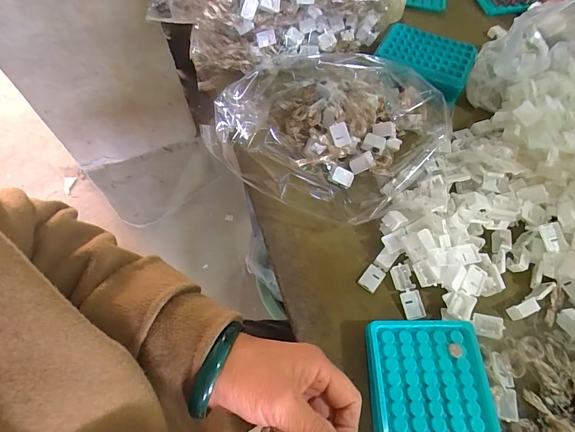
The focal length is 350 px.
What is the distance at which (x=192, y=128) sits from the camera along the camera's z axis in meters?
1.274

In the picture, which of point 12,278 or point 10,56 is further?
point 10,56

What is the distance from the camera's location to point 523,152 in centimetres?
39.9

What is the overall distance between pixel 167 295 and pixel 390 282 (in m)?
0.224

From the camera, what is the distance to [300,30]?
1.527ft

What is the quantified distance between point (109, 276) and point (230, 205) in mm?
921

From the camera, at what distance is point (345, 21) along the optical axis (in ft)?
1.560

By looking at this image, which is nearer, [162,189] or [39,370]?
[39,370]

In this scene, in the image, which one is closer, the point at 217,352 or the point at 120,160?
the point at 217,352

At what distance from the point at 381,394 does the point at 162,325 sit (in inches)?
7.53

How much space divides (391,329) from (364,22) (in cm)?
40.2

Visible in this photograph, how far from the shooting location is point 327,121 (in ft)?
1.414

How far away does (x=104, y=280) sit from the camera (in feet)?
0.871

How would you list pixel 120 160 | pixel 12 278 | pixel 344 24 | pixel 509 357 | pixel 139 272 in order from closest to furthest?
pixel 12 278, pixel 139 272, pixel 509 357, pixel 344 24, pixel 120 160

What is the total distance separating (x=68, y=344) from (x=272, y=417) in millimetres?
127

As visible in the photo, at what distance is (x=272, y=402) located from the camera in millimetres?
226

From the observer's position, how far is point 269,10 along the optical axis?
0.413 meters

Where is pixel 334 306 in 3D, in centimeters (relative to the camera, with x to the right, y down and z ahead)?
(4.8, 9.1, 35.7)

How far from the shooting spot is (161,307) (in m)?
0.254

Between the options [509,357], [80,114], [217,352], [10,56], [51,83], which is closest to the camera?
[217,352]

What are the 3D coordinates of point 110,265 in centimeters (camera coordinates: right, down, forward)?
(-13.8, 3.9, 27.4)

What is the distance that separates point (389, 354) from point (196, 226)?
38.92 inches

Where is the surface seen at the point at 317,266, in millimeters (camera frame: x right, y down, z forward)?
(33, 55, 382)
